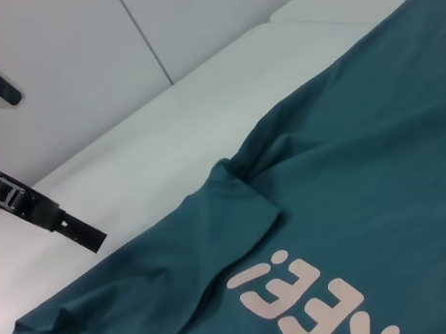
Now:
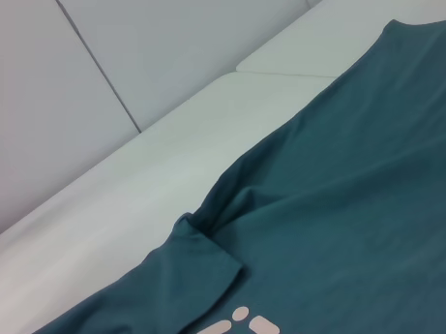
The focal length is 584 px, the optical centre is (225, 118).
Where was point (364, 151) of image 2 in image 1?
[408, 96]
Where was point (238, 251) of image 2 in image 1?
[276, 196]
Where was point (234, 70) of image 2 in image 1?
[268, 20]
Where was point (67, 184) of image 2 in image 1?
[102, 134]
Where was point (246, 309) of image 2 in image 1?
[285, 252]
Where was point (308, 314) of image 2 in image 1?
[350, 257]
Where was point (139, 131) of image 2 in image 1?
[172, 83]
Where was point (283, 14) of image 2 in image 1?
out of view
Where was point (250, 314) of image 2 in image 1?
[289, 257]
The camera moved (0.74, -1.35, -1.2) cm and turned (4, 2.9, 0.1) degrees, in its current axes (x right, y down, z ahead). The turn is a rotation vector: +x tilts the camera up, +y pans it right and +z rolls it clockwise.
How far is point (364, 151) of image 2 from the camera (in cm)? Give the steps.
In image 1: (408, 96)
Lens distortion: small
With the camera's turn undone = (408, 96) rotated by (-4, -2.9, -0.1) degrees = (376, 137)
Shift in y = 137 − 151 = -14 px
Pixels from centre = 137 − 118 = 19 px
Depth = (focal length × move down − pixels from centre × move ahead) / shift = (584 × (-1.35) − 19 × (-1.2)) / (-14) = (-788.4 − (-22.8)) / (-14) = -765.6 / (-14) = 54.7 cm
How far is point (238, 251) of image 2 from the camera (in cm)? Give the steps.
In image 1: (276, 196)
Lens distortion: small
With the camera's turn undone = (276, 196) rotated by (-4, -2.9, -0.1) degrees = (247, 238)
Shift in y = 238 − 251 = -13 px
Pixels from centre = 238 − 118 = 120 px
Depth = (focal length × move down − pixels from centre × move ahead) / shift = (584 × (-1.35) − 120 × (-1.2)) / (-13) = (-788.4 − (-144)) / (-13) = -644.4 / (-13) = 49.6 cm
